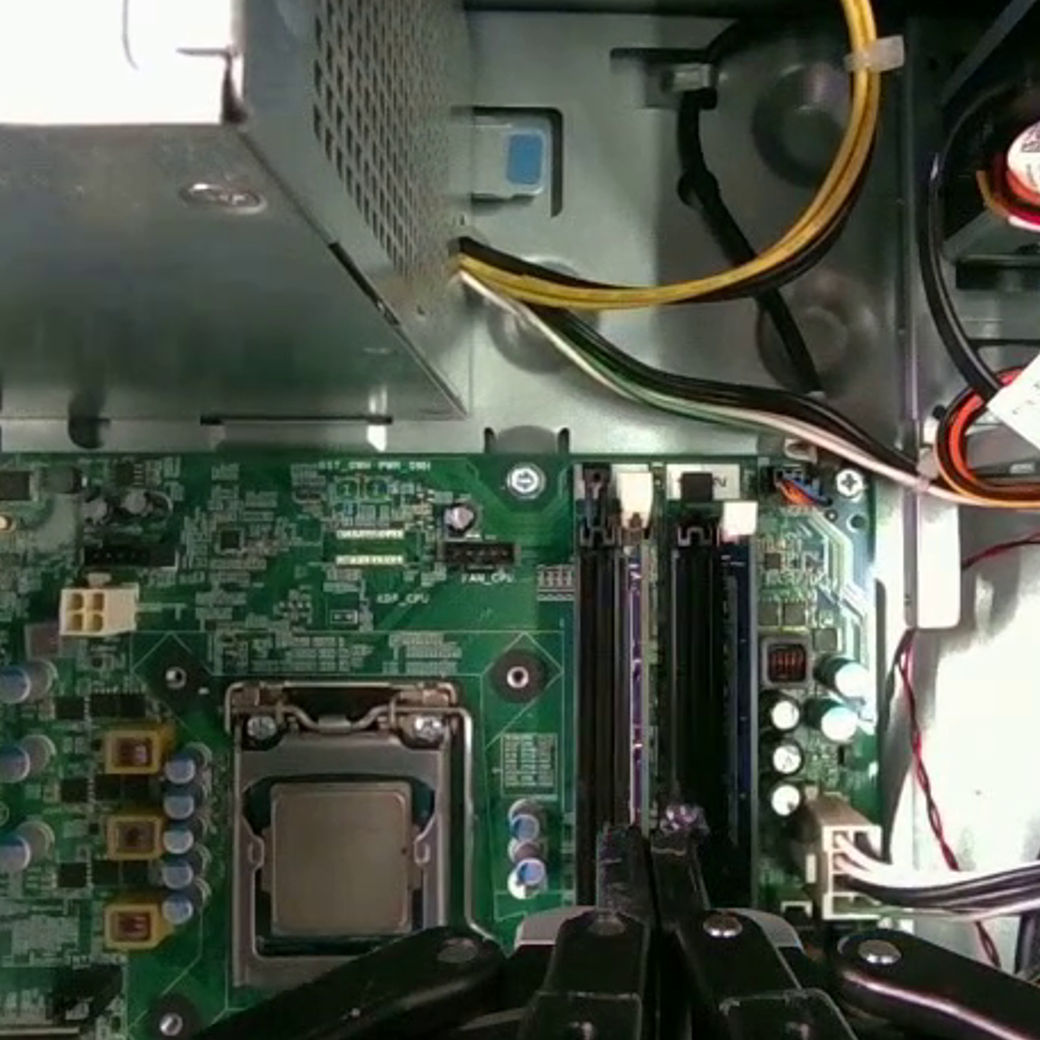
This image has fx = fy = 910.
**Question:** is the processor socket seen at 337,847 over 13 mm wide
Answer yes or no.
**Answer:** yes

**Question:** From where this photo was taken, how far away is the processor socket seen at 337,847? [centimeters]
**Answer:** Roughly 19.1 cm.

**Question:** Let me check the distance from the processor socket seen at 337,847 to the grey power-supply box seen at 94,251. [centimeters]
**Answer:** My estimate is 14.3 cm.

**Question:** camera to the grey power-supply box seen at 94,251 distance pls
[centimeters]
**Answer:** Roughly 8.6 cm.

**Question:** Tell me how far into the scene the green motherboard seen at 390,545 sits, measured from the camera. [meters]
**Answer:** I'd say 0.200 m.

